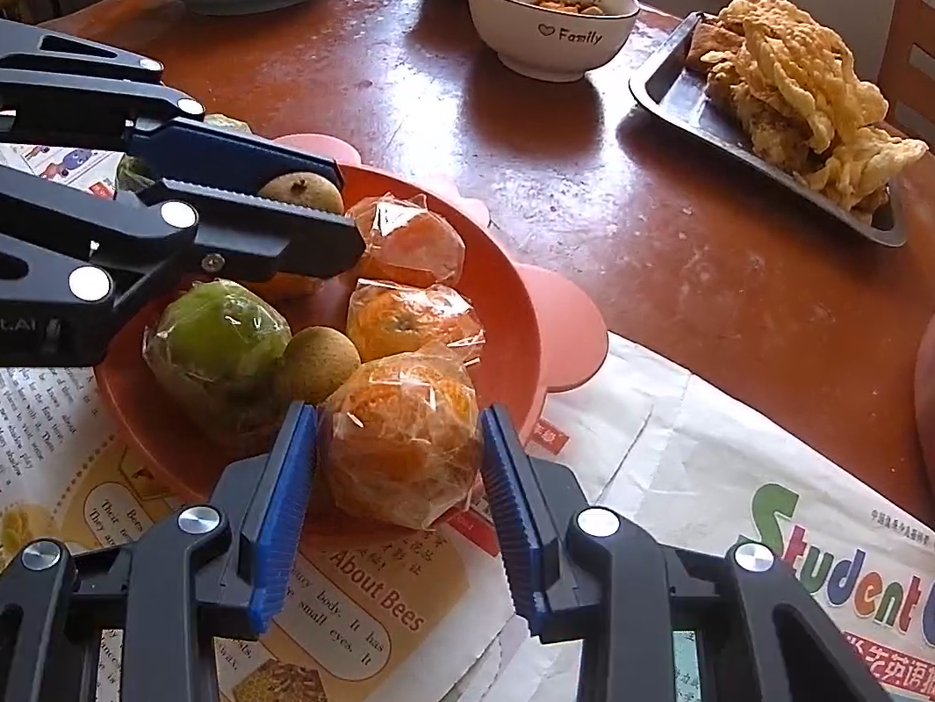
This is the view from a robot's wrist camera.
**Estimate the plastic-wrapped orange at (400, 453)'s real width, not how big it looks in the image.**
33 mm

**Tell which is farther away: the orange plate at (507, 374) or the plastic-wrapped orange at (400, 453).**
the orange plate

